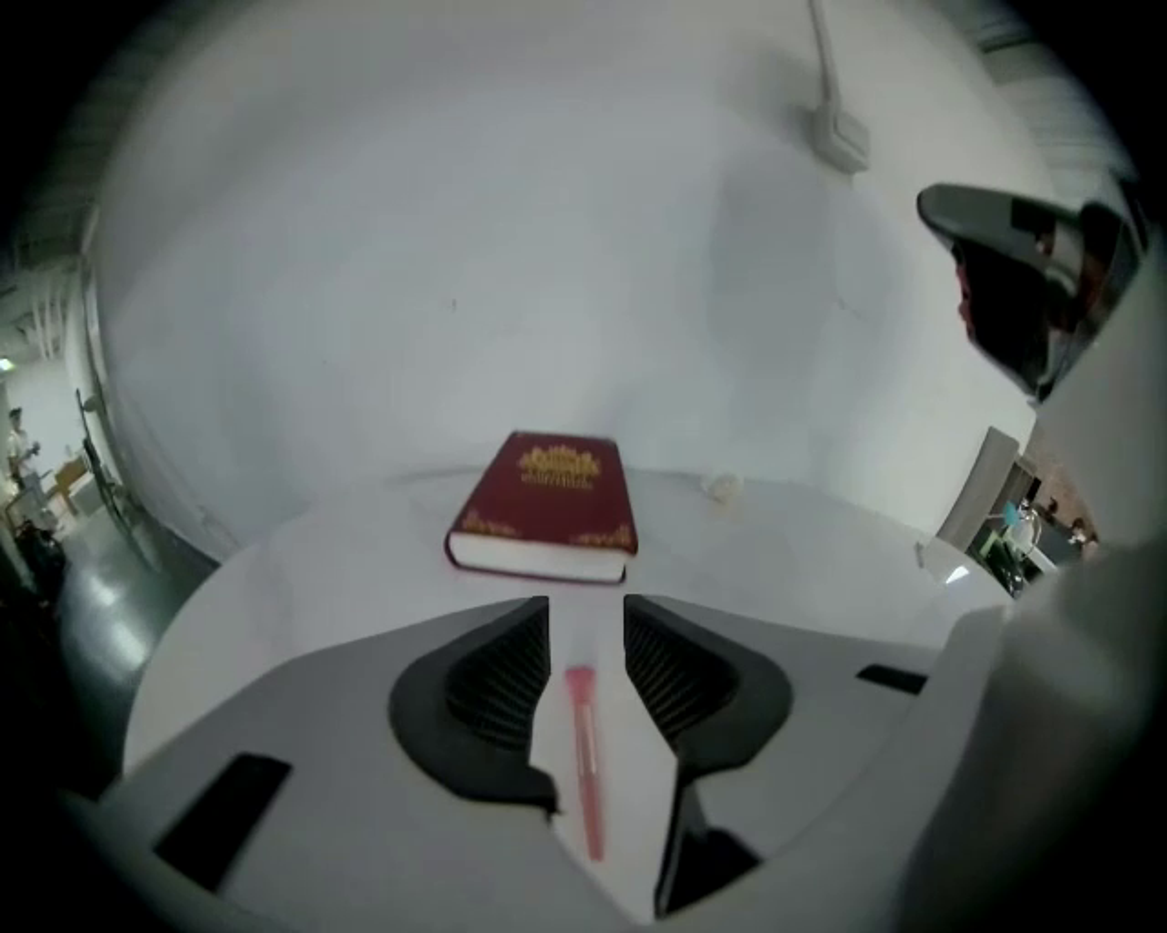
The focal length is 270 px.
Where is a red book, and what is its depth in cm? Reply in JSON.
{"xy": [542, 507], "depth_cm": 24.7}
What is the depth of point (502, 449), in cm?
33.9
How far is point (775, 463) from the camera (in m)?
0.423
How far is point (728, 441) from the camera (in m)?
0.405
